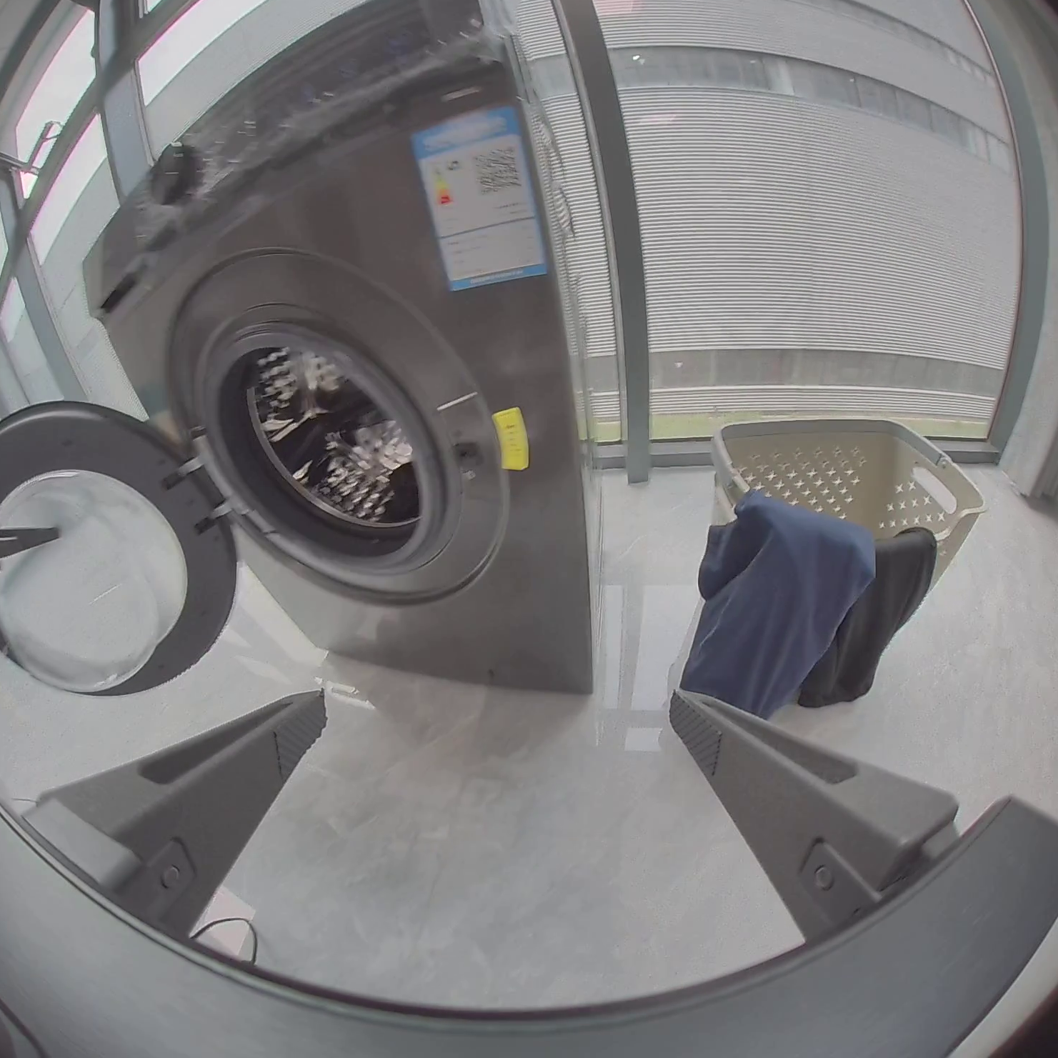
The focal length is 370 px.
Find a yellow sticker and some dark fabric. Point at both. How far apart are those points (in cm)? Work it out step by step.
Yellow sticker: pixel (513, 438), depth ≈ 29.6 cm
Dark fabric: pixel (780, 576), depth ≈ 31.2 cm
Difference across the image ≈ 30.1 cm
Depth difference = 31.2 - 29.6 = 1.6 cm
Distance = √(difference across the image² + depth difference²) = √(30.1² + 1.6²) = 30.1 cm
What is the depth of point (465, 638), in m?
0.522
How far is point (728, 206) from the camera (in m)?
0.634
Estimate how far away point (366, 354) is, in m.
0.289
